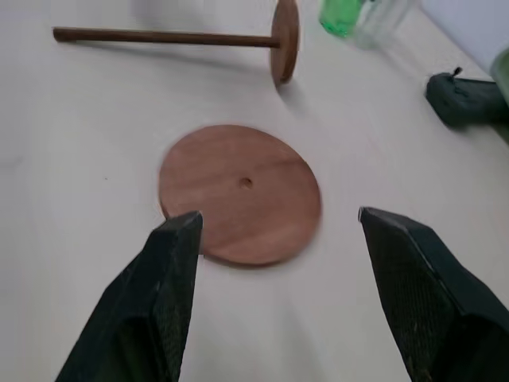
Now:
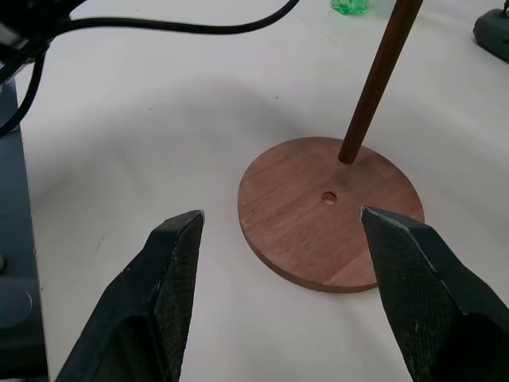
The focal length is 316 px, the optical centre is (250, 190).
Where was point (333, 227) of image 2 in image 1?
[238, 208]
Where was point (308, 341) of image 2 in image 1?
hidden
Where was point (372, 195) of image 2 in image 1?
[283, 192]
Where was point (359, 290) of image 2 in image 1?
[239, 267]
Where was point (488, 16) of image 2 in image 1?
[441, 77]
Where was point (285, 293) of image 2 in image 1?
hidden
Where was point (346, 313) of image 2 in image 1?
[221, 282]
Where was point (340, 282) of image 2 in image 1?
[225, 255]
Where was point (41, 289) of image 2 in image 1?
out of view
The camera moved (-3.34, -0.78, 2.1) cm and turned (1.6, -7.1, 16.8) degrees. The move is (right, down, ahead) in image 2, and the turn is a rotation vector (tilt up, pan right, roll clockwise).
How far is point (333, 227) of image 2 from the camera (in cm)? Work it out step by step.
Match in image 1: (238, 208)
Lens distortion: small
Without the rotation = (238, 208) rotated by (-1.6, 7.1, -16.8) degrees = (284, 214)
Disparity in x = 284 - 333 = -49 px
Pixels from centre = 284 - 250 = 34 px
Depth = (focal length · move right - pixels from centre · move ahead) / disparity = (316 · (-3.34) - 34 · 2.1) / (-49) = (-1055.44 - 71.4) / (-49) = -1126.84 / (-49) = 23.0 cm
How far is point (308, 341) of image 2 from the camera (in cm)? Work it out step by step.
Match in image 1: hidden, so can't triangulate
Estimated depth ≈ 18.5 cm
